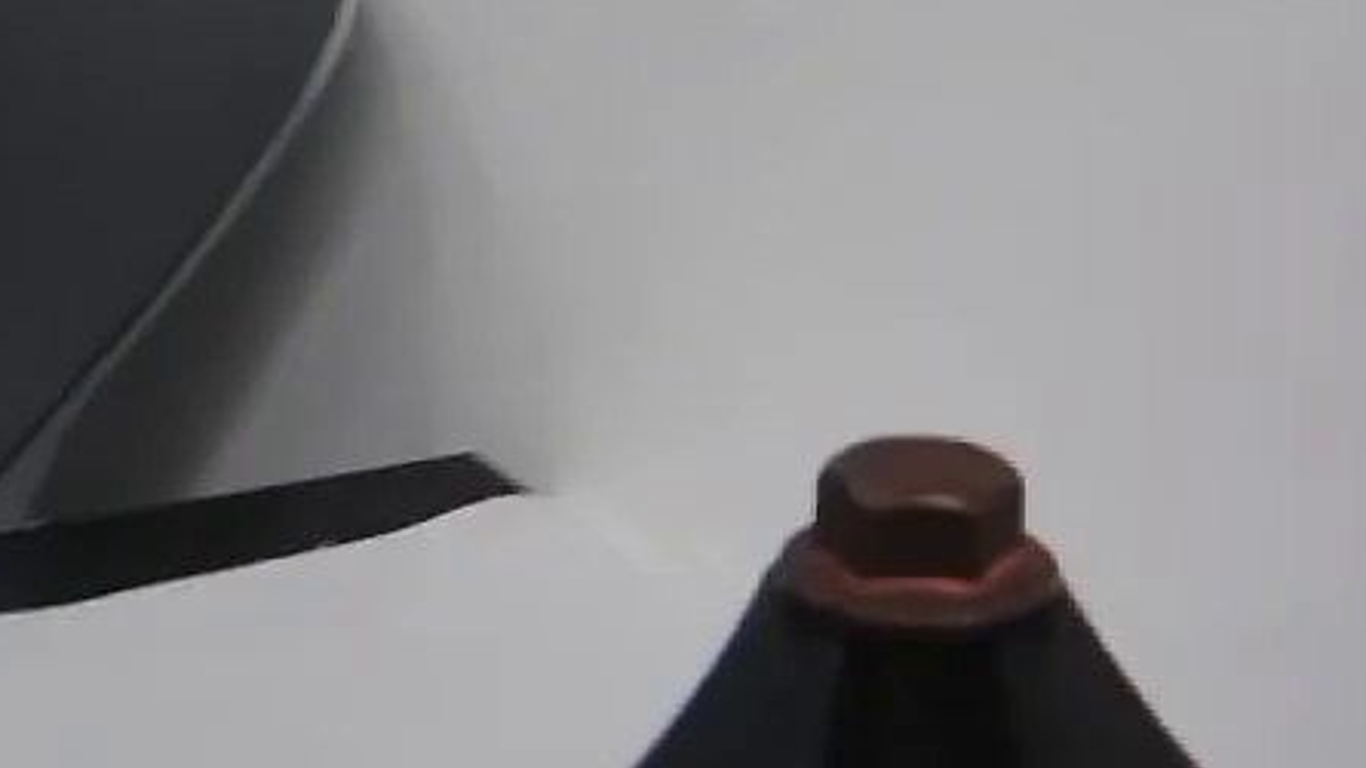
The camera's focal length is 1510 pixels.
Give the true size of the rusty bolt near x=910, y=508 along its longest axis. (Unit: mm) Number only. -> 15
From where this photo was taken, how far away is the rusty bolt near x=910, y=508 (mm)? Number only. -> 103
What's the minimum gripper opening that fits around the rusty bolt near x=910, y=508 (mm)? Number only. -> 10
